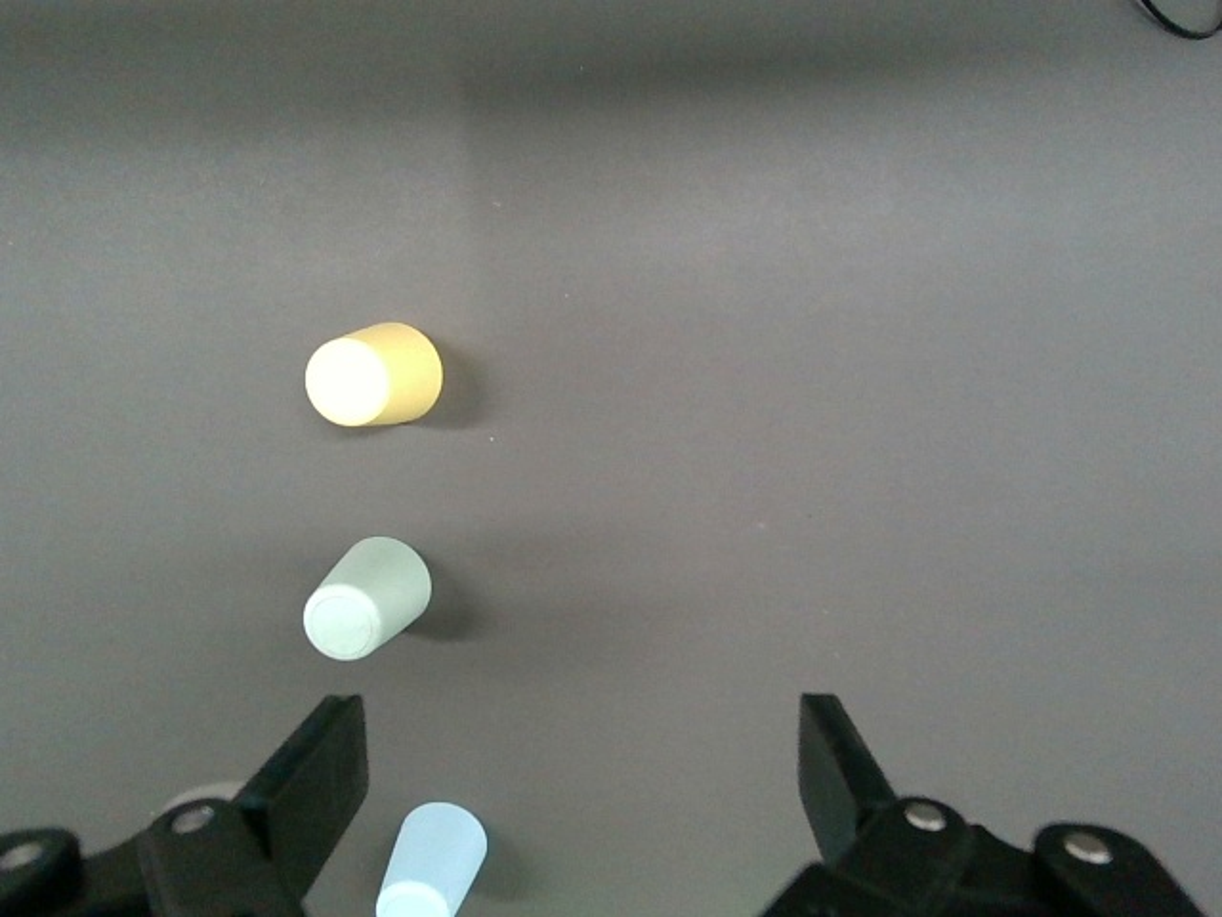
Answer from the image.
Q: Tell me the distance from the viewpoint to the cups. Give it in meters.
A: 0.508 m
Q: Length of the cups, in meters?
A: 0.102 m
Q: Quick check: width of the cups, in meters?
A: 0.066 m
